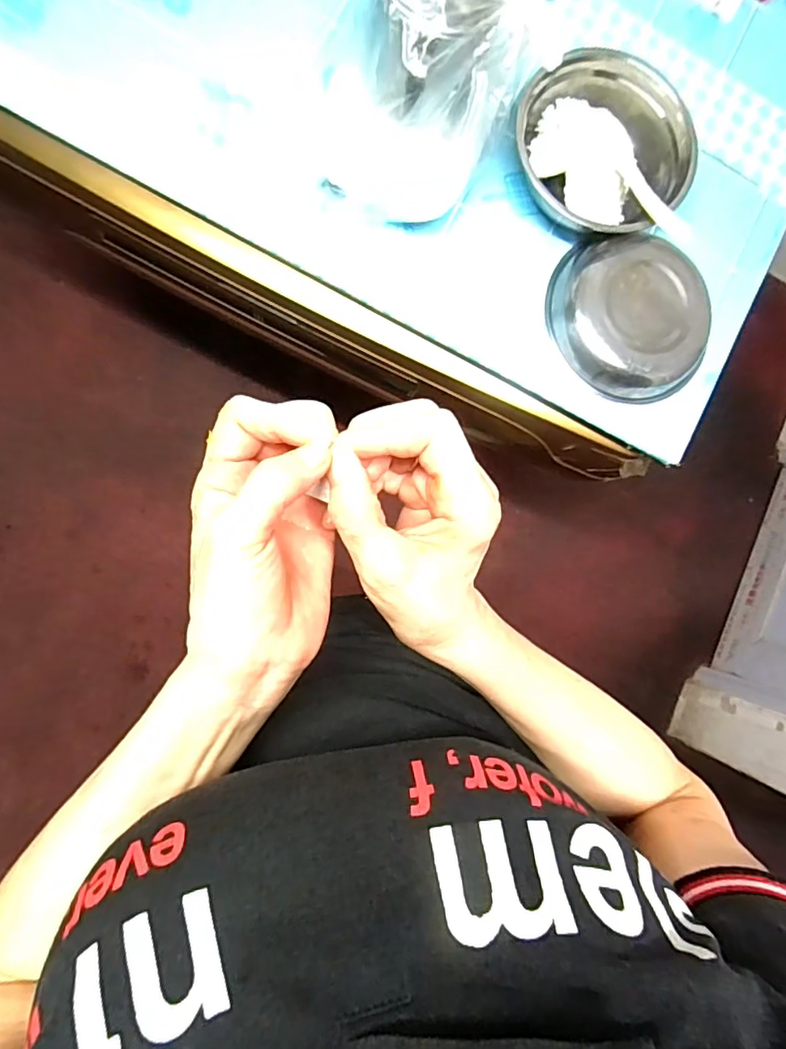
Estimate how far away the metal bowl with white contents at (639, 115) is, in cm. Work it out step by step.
Edges: (604, 47), (604, 233)
Physical span ≈ 18.9 cm
Span in pixels = 233 - 47 = 186 px
Focal length ≈ 540 px
Depth = focal length * physical span / span in pixels = 540 * 18.9 / 186 = 54.9 cm
